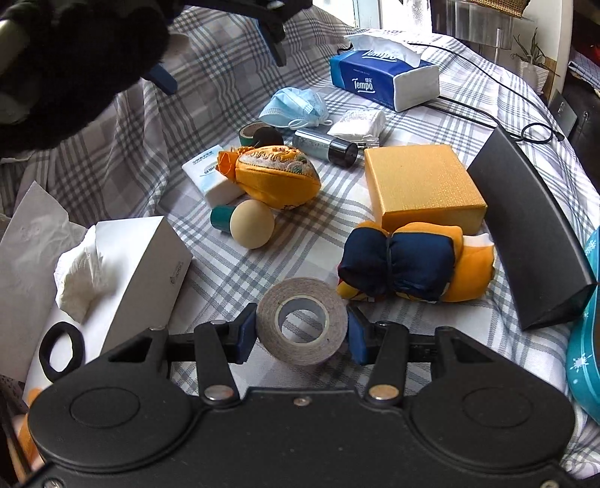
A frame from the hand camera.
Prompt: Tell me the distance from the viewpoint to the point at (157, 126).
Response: 267 millimetres

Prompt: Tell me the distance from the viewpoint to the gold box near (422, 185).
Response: 197 millimetres

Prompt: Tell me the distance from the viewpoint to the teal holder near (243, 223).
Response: 205 millimetres

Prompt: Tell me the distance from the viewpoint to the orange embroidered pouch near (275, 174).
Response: 194 millimetres

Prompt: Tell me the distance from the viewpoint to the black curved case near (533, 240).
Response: 146 millimetres

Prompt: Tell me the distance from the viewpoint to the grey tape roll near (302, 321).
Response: 181 millimetres

